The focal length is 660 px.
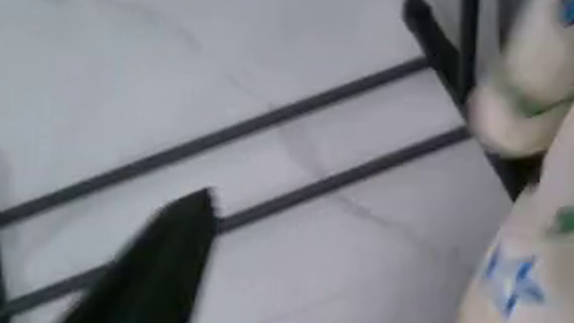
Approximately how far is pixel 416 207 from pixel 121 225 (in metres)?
0.41

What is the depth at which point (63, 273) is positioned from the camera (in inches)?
36.80

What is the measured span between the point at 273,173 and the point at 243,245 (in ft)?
0.39

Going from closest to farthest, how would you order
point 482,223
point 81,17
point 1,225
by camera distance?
1. point 482,223
2. point 1,225
3. point 81,17

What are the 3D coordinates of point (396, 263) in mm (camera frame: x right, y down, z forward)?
(146, 136, 843)

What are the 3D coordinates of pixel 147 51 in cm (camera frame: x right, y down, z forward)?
(-22.0, -17.6, 113.7)

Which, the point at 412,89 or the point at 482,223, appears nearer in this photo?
the point at 482,223

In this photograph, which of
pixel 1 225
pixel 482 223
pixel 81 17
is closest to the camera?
pixel 482 223

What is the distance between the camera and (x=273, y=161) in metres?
0.97

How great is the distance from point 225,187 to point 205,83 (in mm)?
204

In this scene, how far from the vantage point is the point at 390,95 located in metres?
0.99

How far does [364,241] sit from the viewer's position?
0.87 meters

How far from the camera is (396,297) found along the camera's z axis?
81.7cm

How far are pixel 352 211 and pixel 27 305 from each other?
0.44 metres

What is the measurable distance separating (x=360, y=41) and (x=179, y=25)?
30.7 cm

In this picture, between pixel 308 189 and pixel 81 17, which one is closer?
pixel 308 189

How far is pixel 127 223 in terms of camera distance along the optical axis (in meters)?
0.96

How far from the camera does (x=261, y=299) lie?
85.0cm

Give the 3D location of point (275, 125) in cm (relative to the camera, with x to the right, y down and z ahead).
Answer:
(-1.2, -5.2, 100.3)

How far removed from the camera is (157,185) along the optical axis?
982 millimetres

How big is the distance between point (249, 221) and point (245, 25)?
0.38 m

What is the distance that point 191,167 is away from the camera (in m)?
0.99
